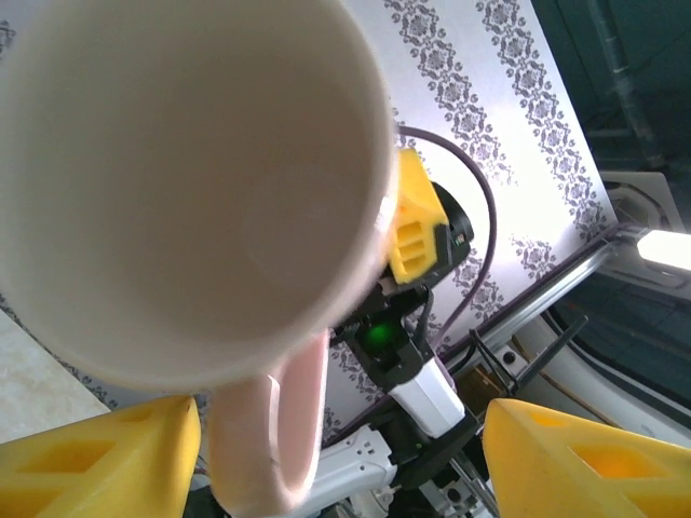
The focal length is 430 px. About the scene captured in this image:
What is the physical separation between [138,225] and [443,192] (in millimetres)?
236

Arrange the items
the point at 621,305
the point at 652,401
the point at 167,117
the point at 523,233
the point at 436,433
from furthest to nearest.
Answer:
the point at 621,305
the point at 652,401
the point at 523,233
the point at 436,433
the point at 167,117

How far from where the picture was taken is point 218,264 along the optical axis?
111 mm

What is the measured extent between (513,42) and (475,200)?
0.896ft

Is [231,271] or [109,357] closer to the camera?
[109,357]

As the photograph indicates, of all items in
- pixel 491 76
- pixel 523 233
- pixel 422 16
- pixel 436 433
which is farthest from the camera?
pixel 523 233

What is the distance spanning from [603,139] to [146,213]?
3.178 meters

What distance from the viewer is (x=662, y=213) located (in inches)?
90.04

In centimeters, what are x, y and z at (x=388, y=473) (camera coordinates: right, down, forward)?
(5.7, 24.1, 48.3)

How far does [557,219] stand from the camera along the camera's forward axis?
2.721 feet

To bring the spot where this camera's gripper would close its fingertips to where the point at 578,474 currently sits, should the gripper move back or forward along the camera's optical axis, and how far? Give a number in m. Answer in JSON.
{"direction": "back", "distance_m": 0.033}

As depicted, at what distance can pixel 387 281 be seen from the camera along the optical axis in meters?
0.232

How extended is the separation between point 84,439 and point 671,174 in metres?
3.034

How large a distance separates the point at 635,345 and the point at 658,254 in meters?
3.309

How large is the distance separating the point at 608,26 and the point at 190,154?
2.829m

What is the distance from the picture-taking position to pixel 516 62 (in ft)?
2.397

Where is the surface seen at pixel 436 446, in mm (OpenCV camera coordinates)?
(115, 215, 495)

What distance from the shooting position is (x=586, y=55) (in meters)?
2.380

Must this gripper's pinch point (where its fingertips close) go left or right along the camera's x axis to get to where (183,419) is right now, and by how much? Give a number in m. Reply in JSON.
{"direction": "left", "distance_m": 0.032}

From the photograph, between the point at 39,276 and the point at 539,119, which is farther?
the point at 539,119

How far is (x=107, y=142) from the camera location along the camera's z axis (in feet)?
0.308

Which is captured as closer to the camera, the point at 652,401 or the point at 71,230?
the point at 71,230

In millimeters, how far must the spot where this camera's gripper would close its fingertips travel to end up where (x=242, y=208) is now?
62

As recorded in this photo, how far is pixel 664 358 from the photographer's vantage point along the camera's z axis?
10.566 feet

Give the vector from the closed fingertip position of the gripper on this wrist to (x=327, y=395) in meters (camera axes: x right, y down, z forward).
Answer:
(-0.021, 0.217, 0.709)

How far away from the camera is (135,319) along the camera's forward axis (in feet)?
0.285

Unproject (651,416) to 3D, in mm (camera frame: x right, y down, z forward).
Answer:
(2194, 1075, 2941)
